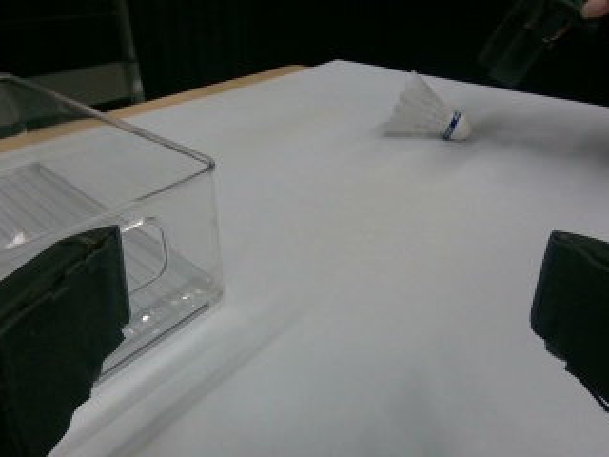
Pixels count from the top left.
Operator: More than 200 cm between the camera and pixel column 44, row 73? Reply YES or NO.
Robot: NO
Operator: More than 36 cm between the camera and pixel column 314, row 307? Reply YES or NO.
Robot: NO
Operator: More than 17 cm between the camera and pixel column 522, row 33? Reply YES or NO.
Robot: YES
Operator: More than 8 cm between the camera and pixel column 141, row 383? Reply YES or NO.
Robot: YES
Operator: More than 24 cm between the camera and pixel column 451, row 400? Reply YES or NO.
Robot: NO
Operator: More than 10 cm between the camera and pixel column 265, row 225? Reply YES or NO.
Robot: YES
